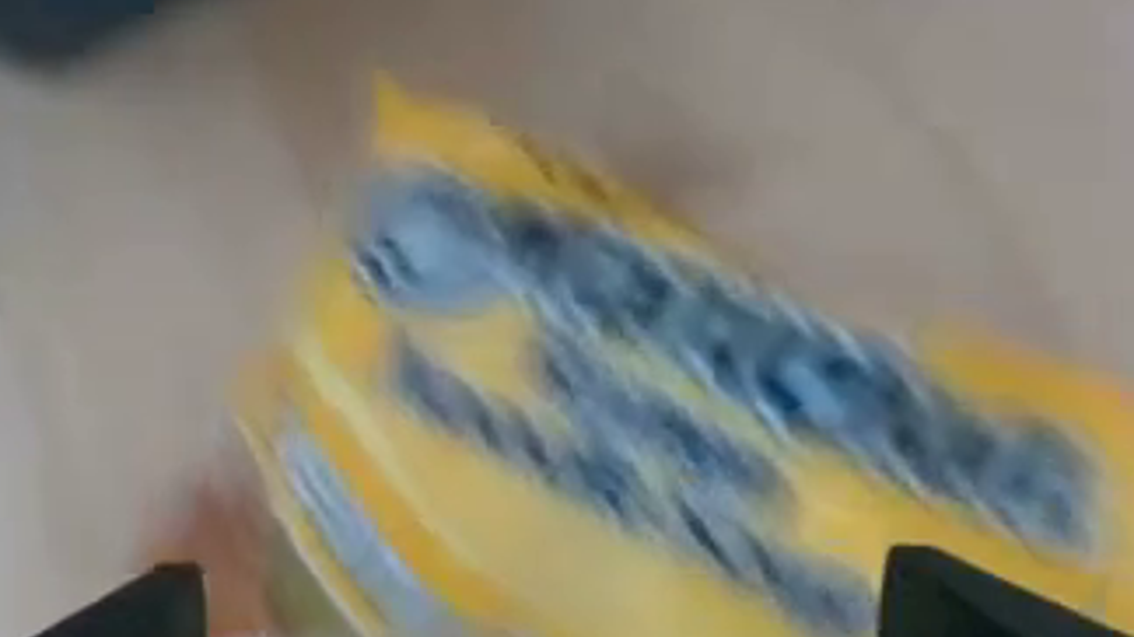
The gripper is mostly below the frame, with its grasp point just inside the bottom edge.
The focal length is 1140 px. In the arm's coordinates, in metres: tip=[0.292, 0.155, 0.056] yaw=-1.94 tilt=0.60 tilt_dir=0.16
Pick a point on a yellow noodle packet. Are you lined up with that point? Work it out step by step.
Yellow noodle packet: pixel (719, 456)
Going straight down, the gripper lands at: (611, 614)
Offset right in the picture ≈ 0.014 m
Offset up in the picture ≈ 0.019 m
Picture right, in the arm's axes = (cos(yaw), sin(yaw)) = (cos(-1.94), sin(-1.94)) = (-0.361, -0.933)
Picture up, in the arm's axes = (-sin(yaw), cos(yaw)) = (0.933, -0.361)
Move = offset right * picture right + offset up * picture up = 0.014 * (-0.361, -0.933) + 0.019 * (0.933, -0.361) = (0.013, -0.020) m
New position = tip + move = (0.292, 0.155) + (0.013, -0.020) = (0.305, 0.135) m
Distance to move = sqrt(0.013^2 + (-0.020)^2) = 0.024 m
Lined up (within 0.02 m)? 0.024 >= 0.02, so no
